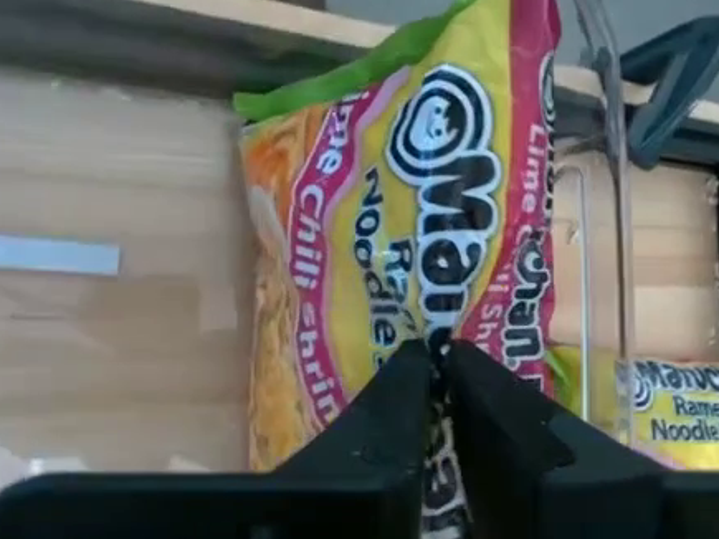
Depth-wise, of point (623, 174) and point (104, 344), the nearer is point (104, 344).
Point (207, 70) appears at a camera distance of 194 mm.
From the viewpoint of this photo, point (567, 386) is 218 mm away.
